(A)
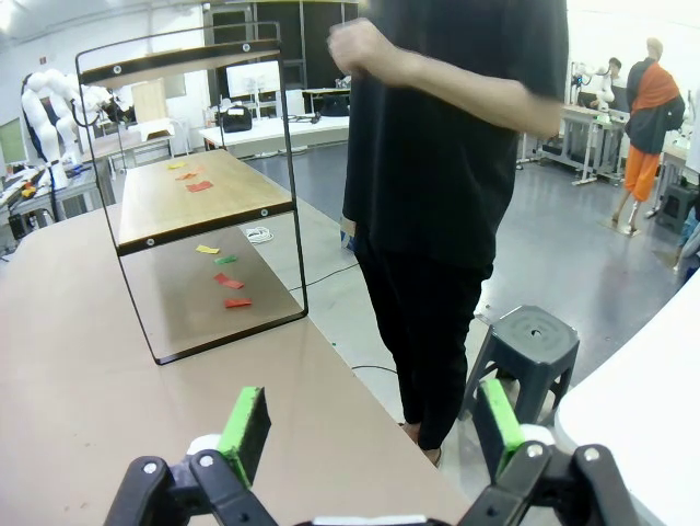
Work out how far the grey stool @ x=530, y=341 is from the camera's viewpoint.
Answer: Approx. 1.07 m.
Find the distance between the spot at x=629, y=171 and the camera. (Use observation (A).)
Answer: Approx. 2.31 m.
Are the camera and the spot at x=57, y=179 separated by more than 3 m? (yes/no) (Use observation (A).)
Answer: No.
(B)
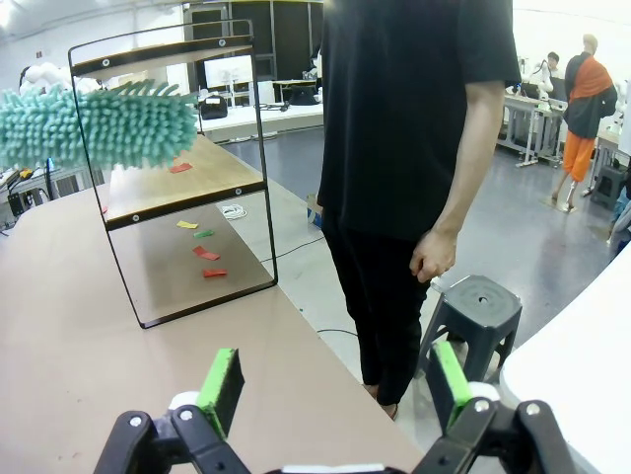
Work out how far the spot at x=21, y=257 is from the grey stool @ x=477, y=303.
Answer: Approx. 1.33 m.
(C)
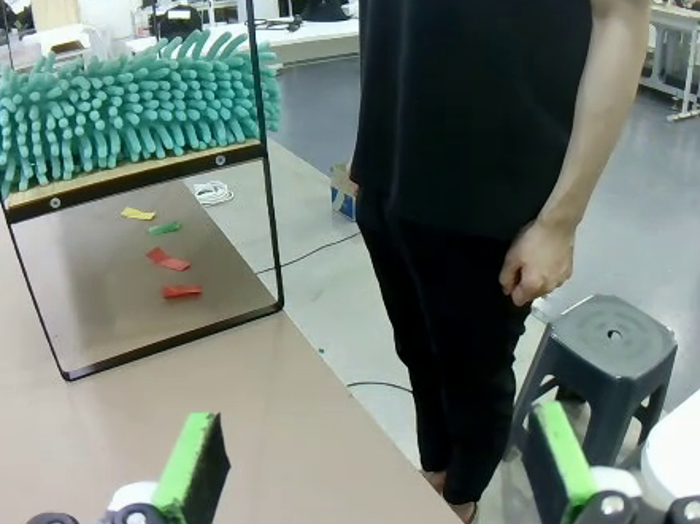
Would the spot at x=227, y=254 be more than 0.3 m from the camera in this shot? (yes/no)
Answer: Yes.
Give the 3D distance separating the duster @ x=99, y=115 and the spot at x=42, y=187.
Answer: Approx. 0.07 m.
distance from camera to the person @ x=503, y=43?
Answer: Approx. 0.51 m.
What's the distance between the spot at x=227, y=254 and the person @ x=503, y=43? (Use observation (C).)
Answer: Approx. 0.36 m.
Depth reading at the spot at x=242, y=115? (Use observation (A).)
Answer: Approx. 1.92 m.
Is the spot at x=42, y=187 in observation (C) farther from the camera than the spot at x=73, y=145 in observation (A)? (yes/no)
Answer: No.
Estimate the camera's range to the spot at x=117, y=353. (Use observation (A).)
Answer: Approx. 0.46 m.
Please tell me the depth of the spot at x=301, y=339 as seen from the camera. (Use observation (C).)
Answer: Approx. 0.49 m.
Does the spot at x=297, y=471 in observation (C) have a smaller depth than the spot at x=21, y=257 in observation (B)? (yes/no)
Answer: Yes.
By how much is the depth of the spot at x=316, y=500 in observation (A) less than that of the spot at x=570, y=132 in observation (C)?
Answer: 0.26 m.
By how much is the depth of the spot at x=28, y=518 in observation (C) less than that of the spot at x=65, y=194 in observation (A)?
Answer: 1.51 m.
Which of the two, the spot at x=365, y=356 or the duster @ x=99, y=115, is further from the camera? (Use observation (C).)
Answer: The spot at x=365, y=356.
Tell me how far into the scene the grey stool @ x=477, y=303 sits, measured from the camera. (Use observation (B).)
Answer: Approx. 1.09 m.
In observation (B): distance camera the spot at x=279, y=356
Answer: Approx. 0.40 m.
